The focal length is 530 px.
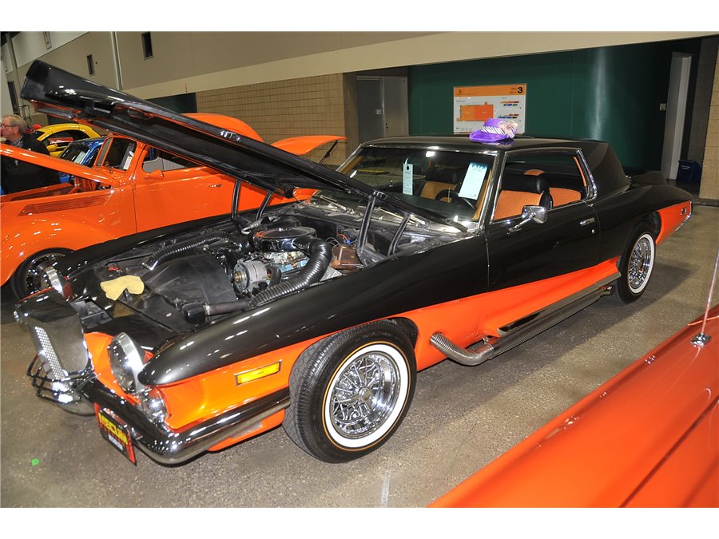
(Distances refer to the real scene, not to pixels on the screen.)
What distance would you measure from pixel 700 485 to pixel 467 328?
70.1 inches

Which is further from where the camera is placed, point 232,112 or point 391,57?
point 232,112

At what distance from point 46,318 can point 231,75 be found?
1344cm

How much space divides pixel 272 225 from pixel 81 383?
1.61 meters

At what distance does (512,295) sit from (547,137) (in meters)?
1.47

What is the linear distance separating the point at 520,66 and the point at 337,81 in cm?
416

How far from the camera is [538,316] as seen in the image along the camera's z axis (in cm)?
345

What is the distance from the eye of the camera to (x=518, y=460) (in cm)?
162

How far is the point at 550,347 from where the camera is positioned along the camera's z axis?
3.85 meters

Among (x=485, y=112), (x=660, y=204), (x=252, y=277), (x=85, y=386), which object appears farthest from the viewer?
(x=485, y=112)

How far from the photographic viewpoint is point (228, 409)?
2.24 m

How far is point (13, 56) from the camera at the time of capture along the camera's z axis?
30.1 meters

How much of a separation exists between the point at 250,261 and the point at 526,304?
5.79 ft

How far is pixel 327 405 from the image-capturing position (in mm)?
2502

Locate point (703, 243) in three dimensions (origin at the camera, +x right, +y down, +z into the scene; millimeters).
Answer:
(4062, -311, 6285)

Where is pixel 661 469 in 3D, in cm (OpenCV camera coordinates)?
(83, 55, 146)

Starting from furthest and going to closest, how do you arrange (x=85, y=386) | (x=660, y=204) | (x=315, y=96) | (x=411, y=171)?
(x=315, y=96) → (x=660, y=204) → (x=411, y=171) → (x=85, y=386)

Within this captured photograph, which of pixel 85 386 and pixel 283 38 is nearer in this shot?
pixel 85 386

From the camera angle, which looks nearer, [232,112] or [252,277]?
[252,277]

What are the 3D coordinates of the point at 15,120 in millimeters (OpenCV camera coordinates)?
(-3989, -1724, 6172)

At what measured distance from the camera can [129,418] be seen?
2.24 metres

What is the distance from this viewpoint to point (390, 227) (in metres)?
3.33

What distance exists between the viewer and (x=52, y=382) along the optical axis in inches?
102
